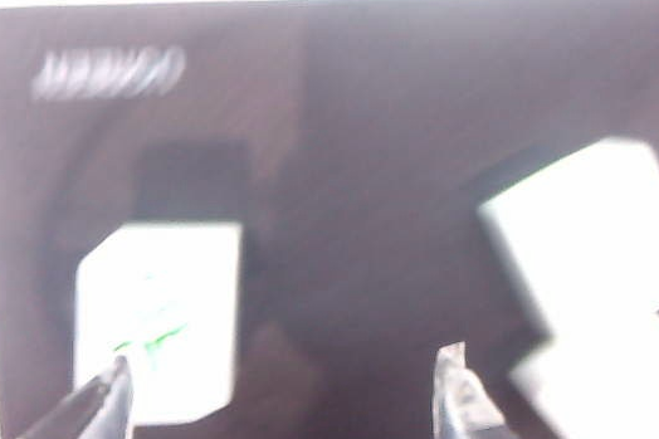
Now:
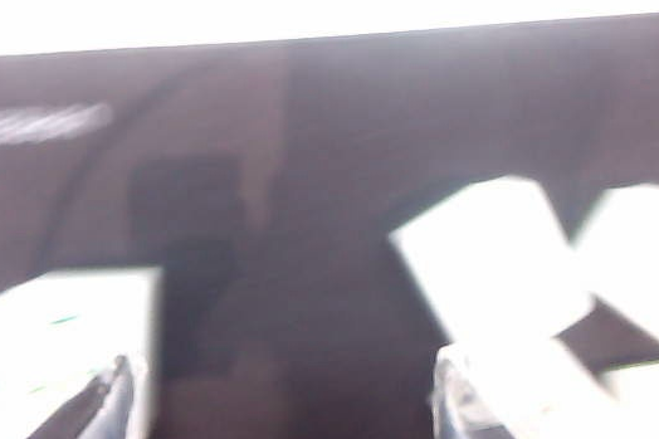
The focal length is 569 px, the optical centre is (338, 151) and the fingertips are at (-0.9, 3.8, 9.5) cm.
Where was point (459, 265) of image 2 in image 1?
[562, 238]
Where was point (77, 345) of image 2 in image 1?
[171, 301]
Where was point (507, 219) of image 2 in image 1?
[620, 187]
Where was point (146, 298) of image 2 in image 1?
[237, 255]
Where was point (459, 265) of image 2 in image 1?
[562, 238]
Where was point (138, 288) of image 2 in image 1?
[229, 243]
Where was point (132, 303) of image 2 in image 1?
[223, 260]
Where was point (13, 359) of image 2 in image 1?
[113, 311]
